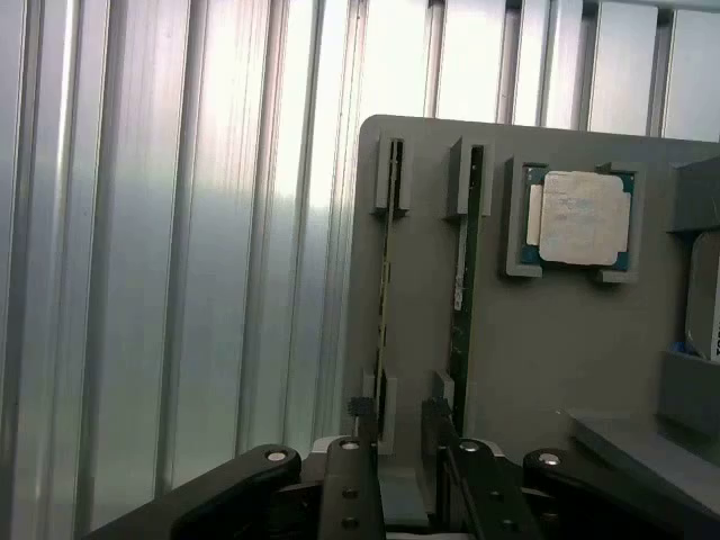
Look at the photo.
<question>Which half of the photo should I crop off to keep the square silver processor seen at 579,217, left or right?</question>
<answer>left</answer>
<question>Drawing a vertical divider line midway between the labelled ram stick seen at 461,281 and the square silver processor seen at 579,217, which side of it is the labelled ram stick seen at 461,281 on, left or right?</question>
<answer>left</answer>
